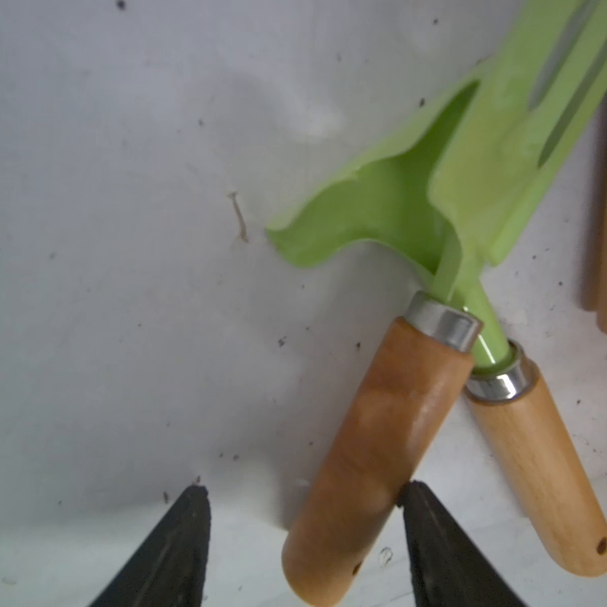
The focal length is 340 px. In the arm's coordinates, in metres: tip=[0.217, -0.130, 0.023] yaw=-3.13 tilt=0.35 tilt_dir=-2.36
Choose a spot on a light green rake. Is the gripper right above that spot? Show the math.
Light green rake: pixel (366, 446)
Where the gripper would land: (286, 469)
Offset right in the image ≈ 0.016 m
Offset up in the image ≈ 0.018 m
Image right, in the arm's axes = (cos(yaw), sin(yaw)) = (cos(-3.13), sin(-3.13)) = (-1.000, -0.012)
Image up, in the arm's axes = (-sin(yaw), cos(yaw)) = (0.012, -1.000)
Move = offset right × image right + offset up × image up = 0.016 × (-1.000, -0.012) + 0.018 × (0.012, -1.000) = (-0.016, -0.018) m
New position = tip + move = (0.217, -0.130) + (-0.016, -0.018) = (0.201, -0.148) m
Distance to move = √((-0.016)² + (-0.018)²) = 0.024 m
Lined up (within 0.02 m)? 0.024 ≥ 0.02, so no
